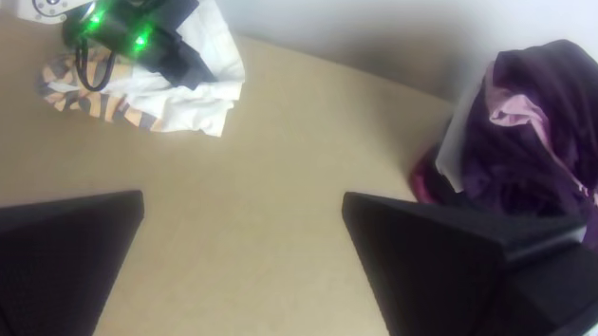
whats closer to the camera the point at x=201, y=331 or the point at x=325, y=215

the point at x=201, y=331

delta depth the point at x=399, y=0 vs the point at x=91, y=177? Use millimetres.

approximately 193 millimetres

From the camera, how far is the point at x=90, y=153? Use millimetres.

approximately 347 millimetres

